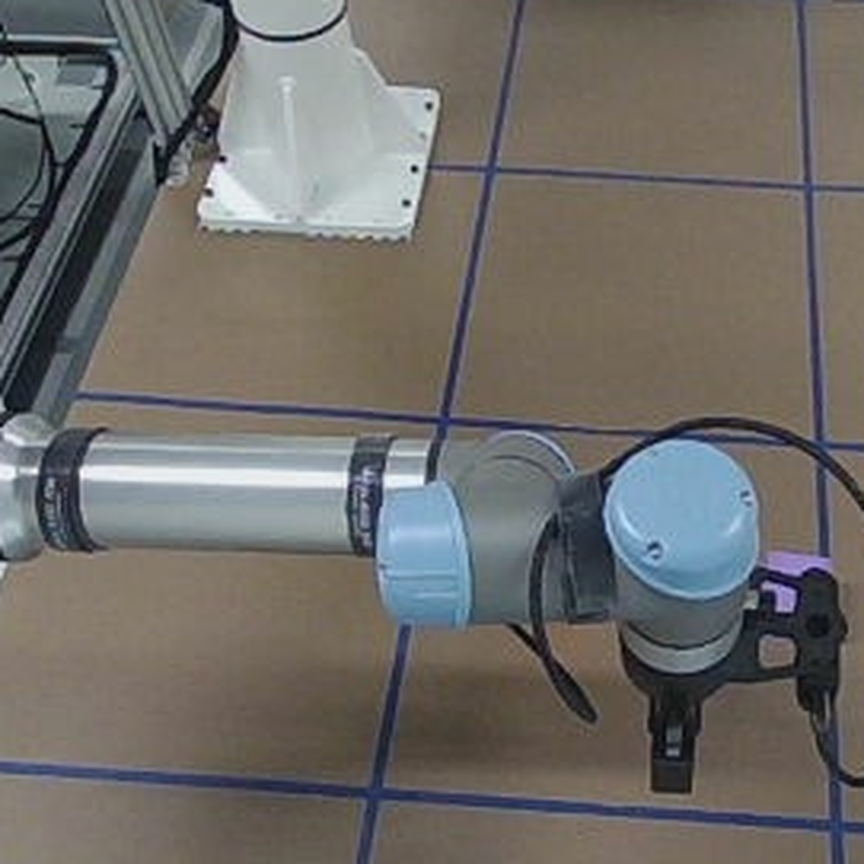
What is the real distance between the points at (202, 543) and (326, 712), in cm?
37.6
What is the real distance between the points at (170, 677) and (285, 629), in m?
0.110
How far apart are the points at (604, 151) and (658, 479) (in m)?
1.018
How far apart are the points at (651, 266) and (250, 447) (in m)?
0.751
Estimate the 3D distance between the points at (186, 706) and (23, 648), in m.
0.171
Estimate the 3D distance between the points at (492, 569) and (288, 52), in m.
0.900
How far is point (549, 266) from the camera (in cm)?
138.9
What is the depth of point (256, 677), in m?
1.083
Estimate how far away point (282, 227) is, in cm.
140.8
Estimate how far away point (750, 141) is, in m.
1.514
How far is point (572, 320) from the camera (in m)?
1.337
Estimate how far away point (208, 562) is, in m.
1.155
